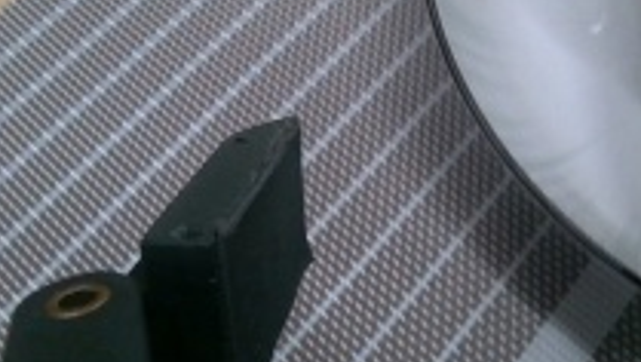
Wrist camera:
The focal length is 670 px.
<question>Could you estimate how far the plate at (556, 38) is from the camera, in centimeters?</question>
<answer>About 14.6cm from the camera.</answer>
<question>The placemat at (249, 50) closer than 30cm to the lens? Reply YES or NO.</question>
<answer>YES</answer>
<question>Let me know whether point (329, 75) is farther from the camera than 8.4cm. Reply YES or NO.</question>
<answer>YES</answer>
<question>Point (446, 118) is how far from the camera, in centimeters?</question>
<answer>The depth is 15.3cm.</answer>
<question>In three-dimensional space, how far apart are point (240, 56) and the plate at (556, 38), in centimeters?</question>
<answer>They're about 7.6cm apart.</answer>
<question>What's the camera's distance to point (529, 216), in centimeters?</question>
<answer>Roughly 14.2cm.</answer>
